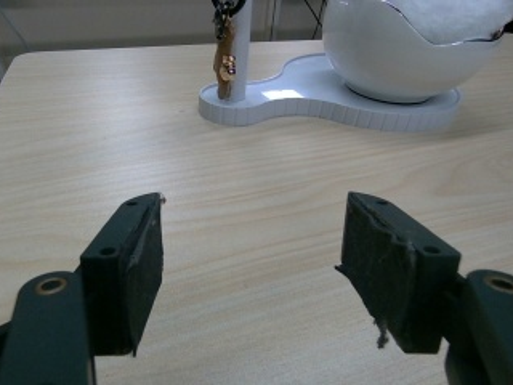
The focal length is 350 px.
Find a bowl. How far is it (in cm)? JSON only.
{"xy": [396, 68], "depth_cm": 25.7}
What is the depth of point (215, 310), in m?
0.14
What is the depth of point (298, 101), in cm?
29.4
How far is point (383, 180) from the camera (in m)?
0.23
